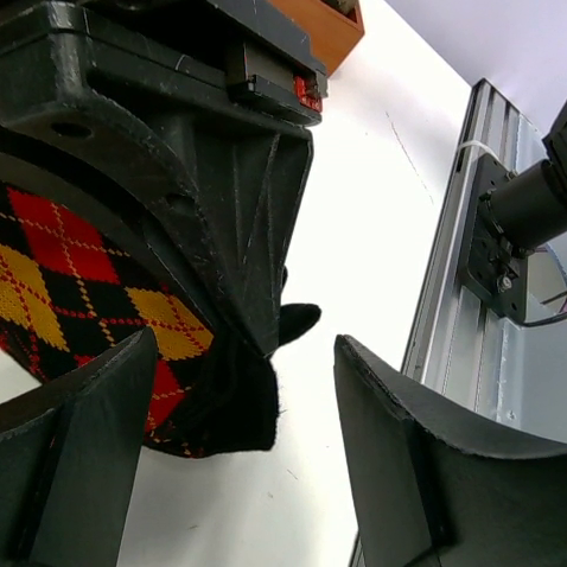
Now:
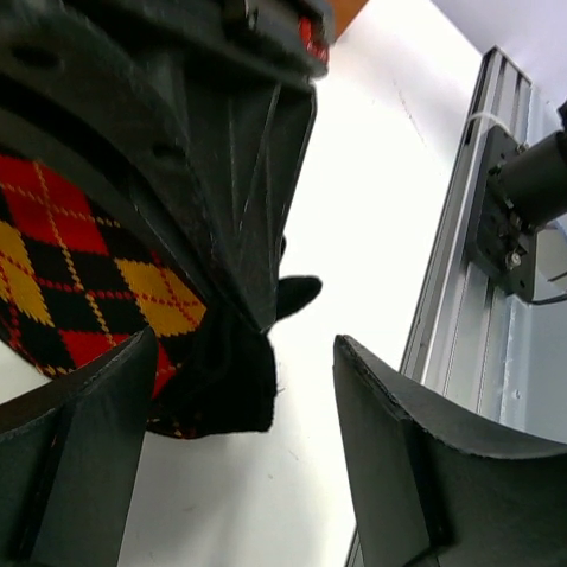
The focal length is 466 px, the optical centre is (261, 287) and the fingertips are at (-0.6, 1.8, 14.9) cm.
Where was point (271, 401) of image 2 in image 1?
[273, 422]
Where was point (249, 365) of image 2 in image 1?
[253, 389]
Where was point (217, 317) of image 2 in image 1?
[224, 345]
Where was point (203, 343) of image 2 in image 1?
[211, 368]
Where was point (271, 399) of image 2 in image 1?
[273, 419]
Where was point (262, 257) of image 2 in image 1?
[265, 288]
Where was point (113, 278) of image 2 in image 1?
[124, 305]
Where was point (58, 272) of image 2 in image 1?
[73, 300]
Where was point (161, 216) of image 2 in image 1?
[173, 254]
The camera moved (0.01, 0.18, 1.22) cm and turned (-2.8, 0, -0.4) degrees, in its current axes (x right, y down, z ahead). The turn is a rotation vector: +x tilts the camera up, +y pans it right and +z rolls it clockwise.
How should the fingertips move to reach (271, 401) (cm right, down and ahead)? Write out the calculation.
In image 1: (273, 422)
Lens distortion: small
Corrected for the turn = (273, 422) rotated by (2.8, 0, 0.4) degrees = (272, 398)
Disparity in y = 398 - 401 = -3 px, too small to triangulate
Estimated depth ≈ 14.2 cm
Right of the camera = (x - centre x) * depth / focal length = (271 - 261) * 14.2 / 466 = 0.3 cm
Down from the camera = (y - centre y) * depth / focal length = (401 - 287) * 14.2 / 466 = 3.5 cm
Offset = (right, down, depth) - fingertips = (0.3, 3.5, 14.2) - (-0.6, 1.8, 14.9) = (0.9, 1.7, -0.7) cm
If I closed now, would that point be between the fingertips? yes
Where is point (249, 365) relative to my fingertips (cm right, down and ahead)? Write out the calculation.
In image 1: (253, 389)
Lens distortion: small
Corrected for the turn = (253, 389) rotated by (2.8, 0, 0.4) degrees = (252, 365)
Disparity in x = 252 - 249 = 3 px, too small to triangulate
Estimated depth ≈ 14.7 cm
Right of the camera = (x - centre x) * depth / focal length = (249 - 261) * 14.7 / 466 = -0.4 cm
Down from the camera = (y - centre y) * depth / focal length = (365 - 287) * 14.7 / 466 = 2.5 cm
Offset = (right, down, depth) - fingertips = (-0.4, 2.5, 14.7) - (-0.6, 1.8, 14.9) = (0.2, 0.7, -0.2) cm
If I closed now, would that point be between the fingertips? yes
